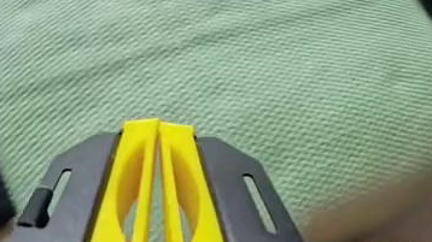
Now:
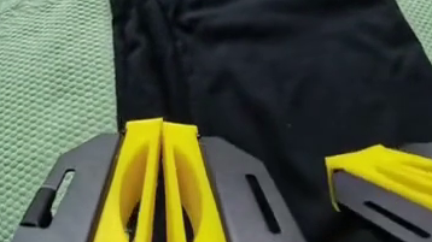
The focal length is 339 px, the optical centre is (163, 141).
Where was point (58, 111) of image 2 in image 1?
[29, 15]
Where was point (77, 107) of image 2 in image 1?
[43, 11]
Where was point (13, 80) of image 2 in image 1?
out of view
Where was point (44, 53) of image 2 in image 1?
out of view
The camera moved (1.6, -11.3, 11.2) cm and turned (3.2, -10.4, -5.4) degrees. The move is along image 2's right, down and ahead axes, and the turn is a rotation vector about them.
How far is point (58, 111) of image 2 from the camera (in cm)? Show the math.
In image 1: (29, 15)
Lens distortion: too large to triangulate
Depth ≈ 28.7 cm
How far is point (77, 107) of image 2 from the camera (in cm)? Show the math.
In image 1: (43, 11)
Lens distortion: too large to triangulate
Depth ≈ 28.6 cm
